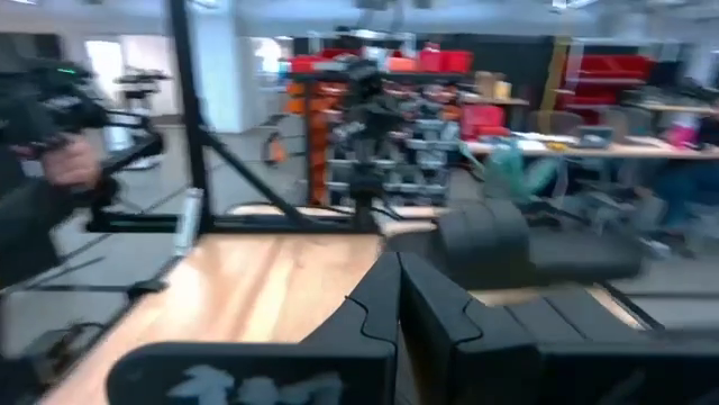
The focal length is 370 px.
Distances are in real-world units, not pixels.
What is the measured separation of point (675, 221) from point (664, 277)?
2.087 feet

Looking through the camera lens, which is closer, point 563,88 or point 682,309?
point 682,309

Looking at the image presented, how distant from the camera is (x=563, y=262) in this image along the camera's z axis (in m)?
0.341

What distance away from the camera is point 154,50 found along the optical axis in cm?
374.2

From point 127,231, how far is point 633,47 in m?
5.029

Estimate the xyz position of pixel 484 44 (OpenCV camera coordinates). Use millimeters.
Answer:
(1544, -1974, 4453)

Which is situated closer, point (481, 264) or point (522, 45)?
point (481, 264)

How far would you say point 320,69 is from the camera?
7.908 ft

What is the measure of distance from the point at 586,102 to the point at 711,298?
2.769m

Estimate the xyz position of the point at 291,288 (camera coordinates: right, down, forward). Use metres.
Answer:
(-0.119, 0.147, 0.627)

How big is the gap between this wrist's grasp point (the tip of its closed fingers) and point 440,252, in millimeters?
265

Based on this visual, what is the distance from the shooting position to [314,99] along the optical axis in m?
2.558

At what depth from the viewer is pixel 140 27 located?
3.895 m

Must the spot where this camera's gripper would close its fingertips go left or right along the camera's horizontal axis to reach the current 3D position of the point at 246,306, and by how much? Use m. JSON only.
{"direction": "left", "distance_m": 0.192}

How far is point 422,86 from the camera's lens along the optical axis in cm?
230.9

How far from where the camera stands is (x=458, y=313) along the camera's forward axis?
66mm

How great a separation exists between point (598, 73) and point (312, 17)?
3.368 m

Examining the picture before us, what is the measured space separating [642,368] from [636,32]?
5495 mm

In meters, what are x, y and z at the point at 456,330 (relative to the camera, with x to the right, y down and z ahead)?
(0.016, 0.021, 0.060)

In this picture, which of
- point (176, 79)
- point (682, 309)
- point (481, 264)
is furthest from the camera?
point (682, 309)

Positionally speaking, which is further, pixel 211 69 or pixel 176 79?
pixel 211 69

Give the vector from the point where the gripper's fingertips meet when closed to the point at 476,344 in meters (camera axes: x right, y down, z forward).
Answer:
(0.007, 0.003, -0.055)

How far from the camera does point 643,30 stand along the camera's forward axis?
13.360ft

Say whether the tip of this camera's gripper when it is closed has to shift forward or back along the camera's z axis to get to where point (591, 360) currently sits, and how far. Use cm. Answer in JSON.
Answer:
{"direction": "back", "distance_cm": 7.6}

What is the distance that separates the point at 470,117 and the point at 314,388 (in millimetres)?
2720

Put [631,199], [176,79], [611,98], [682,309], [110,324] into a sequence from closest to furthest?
[110,324] < [176,79] < [682,309] < [631,199] < [611,98]

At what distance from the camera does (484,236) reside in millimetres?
337
